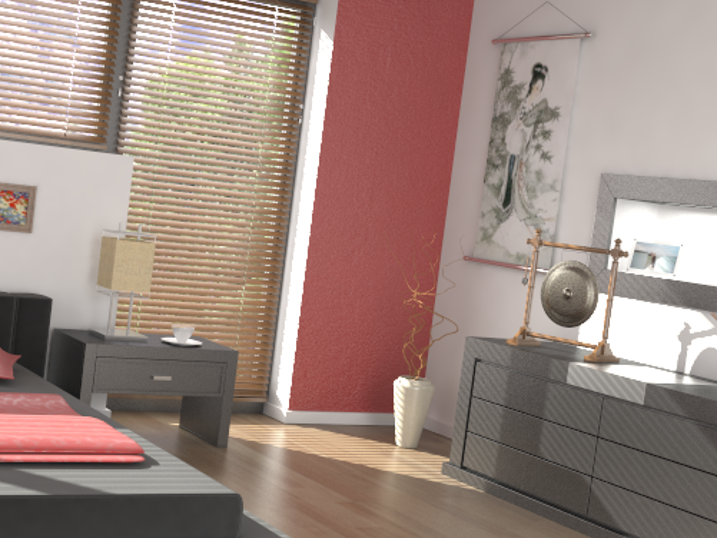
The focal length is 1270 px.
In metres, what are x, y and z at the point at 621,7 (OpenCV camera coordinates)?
(1.14, -1.14, 5.67)

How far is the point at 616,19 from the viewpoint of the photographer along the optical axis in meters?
5.69

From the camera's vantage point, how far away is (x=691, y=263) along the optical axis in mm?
5557

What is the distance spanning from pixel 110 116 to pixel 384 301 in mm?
1682

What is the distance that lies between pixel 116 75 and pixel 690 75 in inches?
98.7

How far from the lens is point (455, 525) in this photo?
15.2 ft

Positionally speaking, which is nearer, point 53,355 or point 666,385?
point 666,385

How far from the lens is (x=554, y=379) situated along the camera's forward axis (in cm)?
501

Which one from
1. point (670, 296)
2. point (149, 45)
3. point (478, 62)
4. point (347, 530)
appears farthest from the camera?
point (478, 62)

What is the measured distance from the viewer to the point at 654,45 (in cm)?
549

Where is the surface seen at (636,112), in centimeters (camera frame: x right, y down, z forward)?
(118, -67, 555)

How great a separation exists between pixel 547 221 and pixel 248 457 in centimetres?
178

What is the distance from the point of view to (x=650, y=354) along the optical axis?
211 inches

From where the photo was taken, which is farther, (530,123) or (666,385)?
(530,123)

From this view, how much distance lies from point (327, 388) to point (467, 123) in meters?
1.52

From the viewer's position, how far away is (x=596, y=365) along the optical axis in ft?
16.3

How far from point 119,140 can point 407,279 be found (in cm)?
166

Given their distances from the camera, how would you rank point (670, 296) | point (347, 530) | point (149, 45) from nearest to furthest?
point (347, 530)
point (670, 296)
point (149, 45)

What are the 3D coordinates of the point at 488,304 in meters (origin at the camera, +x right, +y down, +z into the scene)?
(0.63, 0.17, 6.27)

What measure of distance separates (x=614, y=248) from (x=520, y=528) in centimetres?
120

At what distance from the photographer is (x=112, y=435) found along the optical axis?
3660 mm

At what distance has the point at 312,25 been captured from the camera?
6.30 m

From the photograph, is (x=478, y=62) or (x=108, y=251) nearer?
(x=108, y=251)
